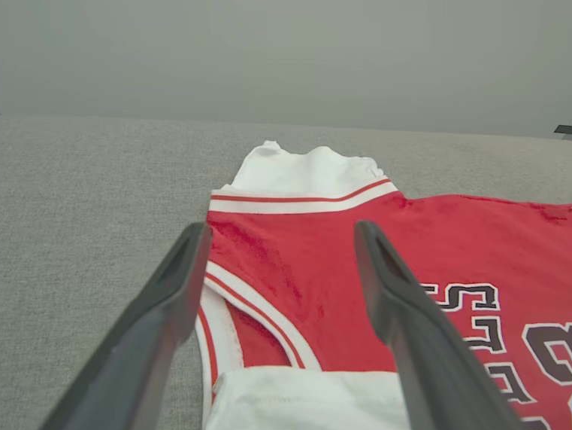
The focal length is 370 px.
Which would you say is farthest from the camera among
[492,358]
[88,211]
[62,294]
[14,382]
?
[88,211]

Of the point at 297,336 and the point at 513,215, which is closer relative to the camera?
the point at 297,336

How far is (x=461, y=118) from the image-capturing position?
2.545 feet

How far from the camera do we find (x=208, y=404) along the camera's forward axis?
0.612 ft

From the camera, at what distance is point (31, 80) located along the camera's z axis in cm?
57.1

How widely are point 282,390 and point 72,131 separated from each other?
32.5cm

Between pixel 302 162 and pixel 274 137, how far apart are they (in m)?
0.084

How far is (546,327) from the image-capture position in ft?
0.861

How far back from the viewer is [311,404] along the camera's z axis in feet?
0.619

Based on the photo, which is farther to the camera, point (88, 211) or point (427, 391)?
point (88, 211)

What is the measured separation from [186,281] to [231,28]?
58.4 cm

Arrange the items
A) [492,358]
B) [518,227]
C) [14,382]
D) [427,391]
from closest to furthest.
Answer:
[427,391] → [14,382] → [492,358] → [518,227]

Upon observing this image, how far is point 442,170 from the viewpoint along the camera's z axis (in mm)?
411

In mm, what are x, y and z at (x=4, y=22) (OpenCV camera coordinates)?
(-419, -288, 505)

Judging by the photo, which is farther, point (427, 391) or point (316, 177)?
point (316, 177)

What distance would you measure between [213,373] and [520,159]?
468 millimetres

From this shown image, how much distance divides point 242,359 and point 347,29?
22.58 inches

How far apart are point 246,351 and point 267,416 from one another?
0.127 ft

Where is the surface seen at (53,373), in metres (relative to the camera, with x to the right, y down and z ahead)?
(-0.121, 0.083, 0.184)

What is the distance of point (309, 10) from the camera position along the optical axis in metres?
0.575

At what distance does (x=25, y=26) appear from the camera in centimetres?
51.6

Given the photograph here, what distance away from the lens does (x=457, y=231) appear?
31.8 cm

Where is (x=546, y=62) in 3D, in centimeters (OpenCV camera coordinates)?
(50.4, -29.7, 71.7)
